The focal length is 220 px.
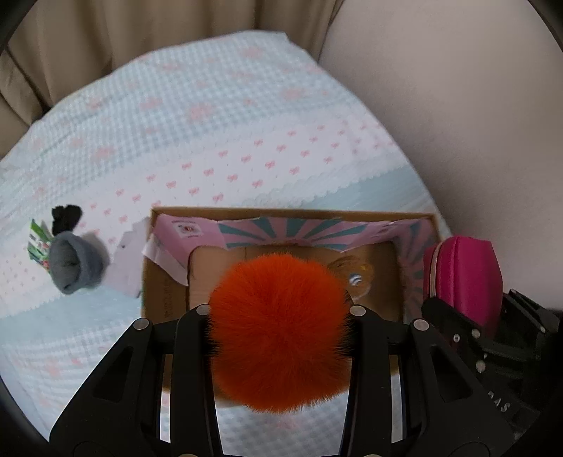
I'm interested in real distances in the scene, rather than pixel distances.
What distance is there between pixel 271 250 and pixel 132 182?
0.248m

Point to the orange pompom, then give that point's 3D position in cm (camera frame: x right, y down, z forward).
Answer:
[281,333], at (0.0, 4.0, 6.7)

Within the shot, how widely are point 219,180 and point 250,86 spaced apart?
233 mm

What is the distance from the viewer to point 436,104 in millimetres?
356

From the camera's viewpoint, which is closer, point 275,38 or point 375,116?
point 275,38

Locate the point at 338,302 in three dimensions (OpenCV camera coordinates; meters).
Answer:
(0.023, 0.034, 0.078)

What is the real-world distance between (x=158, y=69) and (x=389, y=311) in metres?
0.644

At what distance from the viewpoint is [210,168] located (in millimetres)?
312

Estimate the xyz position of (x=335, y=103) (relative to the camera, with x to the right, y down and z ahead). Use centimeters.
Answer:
(11.6, -24.0, 40.4)

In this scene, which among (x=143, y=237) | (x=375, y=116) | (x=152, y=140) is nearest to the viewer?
(x=143, y=237)

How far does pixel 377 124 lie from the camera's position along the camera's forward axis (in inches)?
15.46

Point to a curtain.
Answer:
[147, 31]

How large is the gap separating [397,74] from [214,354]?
0.637 meters

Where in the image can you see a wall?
(468, 116)

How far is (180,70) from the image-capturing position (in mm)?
362

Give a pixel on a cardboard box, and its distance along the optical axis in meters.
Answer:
(169,291), 0.186 meters

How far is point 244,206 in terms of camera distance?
296 millimetres

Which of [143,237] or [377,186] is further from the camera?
[377,186]

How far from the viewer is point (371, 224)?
217 mm

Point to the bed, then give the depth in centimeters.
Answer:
(218, 116), 35.1 centimeters

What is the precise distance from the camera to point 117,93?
0.324m

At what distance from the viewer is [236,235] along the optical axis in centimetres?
22.5
